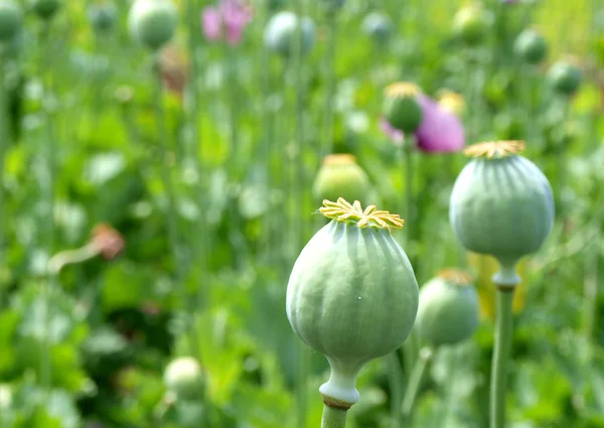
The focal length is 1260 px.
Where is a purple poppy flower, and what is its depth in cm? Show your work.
Location: (432, 129)
Edges: (380, 123), (464, 133)
Span in the image = √((464 − 380)² + (133 − 123)²) = 85 px
Actual span ≈ 5.6 cm
Depth = focal length × actual span / span in the image = 1260 × 5.6 / 85 = 83.0 cm
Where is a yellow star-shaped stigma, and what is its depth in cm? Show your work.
Location: (360, 215)
Edges: (320, 207), (404, 223)
Span in the image = √((404 − 320)² + (223 − 207)²) = 86 px
Actual span ≈ 2.6 cm
Depth = focal length × actual span / span in the image = 1260 × 2.6 / 86 = 38.1 cm
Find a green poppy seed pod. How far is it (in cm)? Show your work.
Location: (352, 294)
Edges: (342, 407), (358, 203)
Span in the image = √((358 − 342)² + (407 − 203)²) = 205 px
Actual span ≈ 6.0 cm
Depth = focal length × actual span / span in the image = 1260 × 6.0 / 205 = 36.9 cm
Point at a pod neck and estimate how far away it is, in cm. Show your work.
Location: (340, 387)
Edges: (338, 408), (341, 365)
Span in the image = √((341 − 338)² + (408 − 365)²) = 43 px
Actual span ≈ 1.3 cm
Depth = focal length × actual span / span in the image = 1260 × 1.3 / 43 = 38.1 cm
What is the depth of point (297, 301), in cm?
37.9
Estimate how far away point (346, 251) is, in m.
0.369
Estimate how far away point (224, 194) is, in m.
1.161
